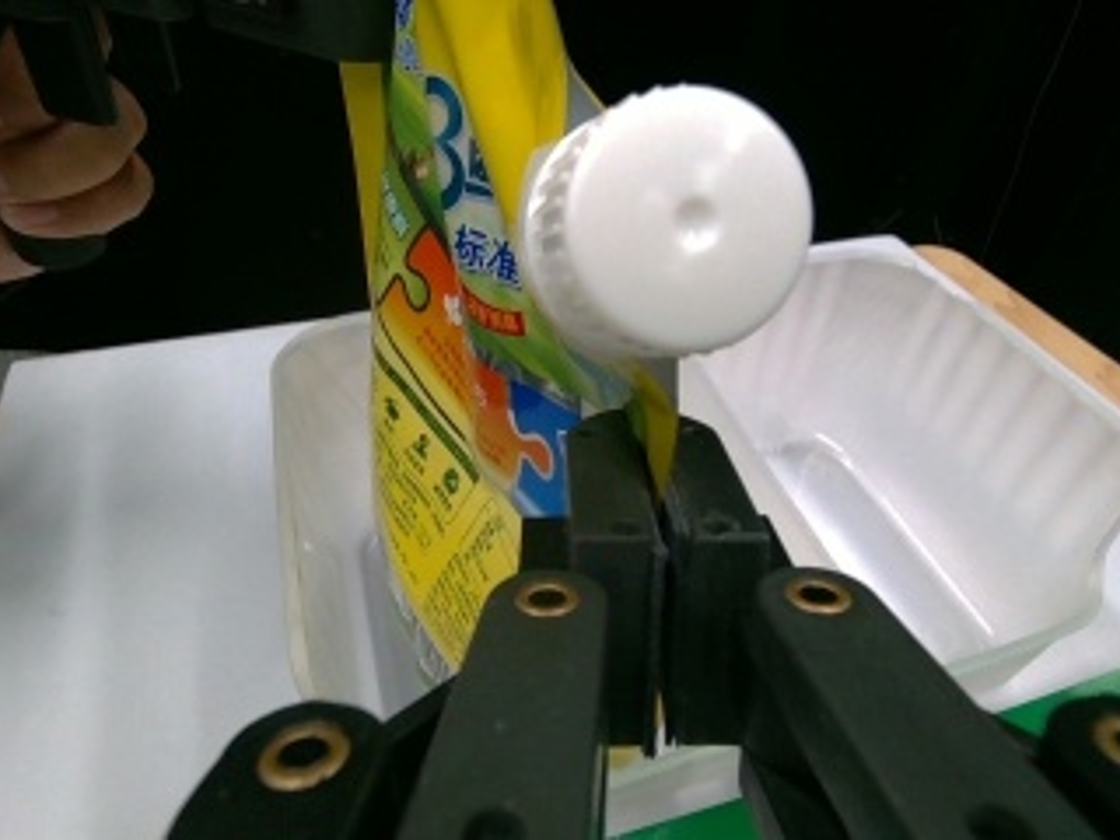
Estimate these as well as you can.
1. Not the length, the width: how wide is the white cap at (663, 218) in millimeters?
30 mm
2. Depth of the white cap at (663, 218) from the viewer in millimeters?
76 mm
